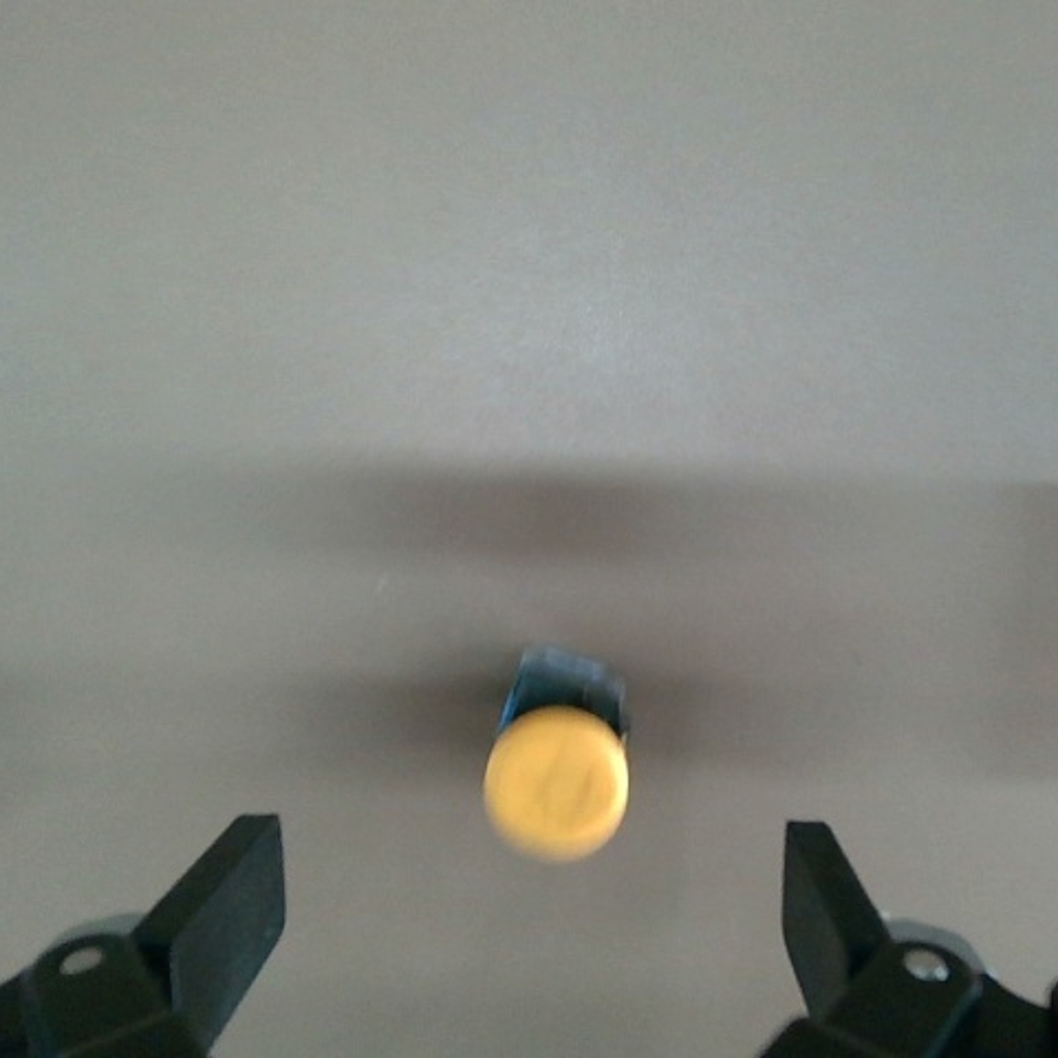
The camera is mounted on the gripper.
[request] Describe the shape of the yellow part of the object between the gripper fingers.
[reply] The yellow part is round, like a disc.
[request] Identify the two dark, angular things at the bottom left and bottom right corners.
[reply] They are the fingers of the gripper.
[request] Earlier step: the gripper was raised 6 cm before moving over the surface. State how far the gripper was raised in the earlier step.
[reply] 6 cm
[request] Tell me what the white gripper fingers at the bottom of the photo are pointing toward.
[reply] The gripper fingers are black, not white; they point up toward the grey surface.
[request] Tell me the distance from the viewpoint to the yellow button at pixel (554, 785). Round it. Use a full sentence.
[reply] The yellow button at pixel (554, 785) is at a depth of 23cm.
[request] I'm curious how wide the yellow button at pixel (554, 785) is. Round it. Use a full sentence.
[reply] The yellow button at pixel (554, 785) is roughly 4cm across.
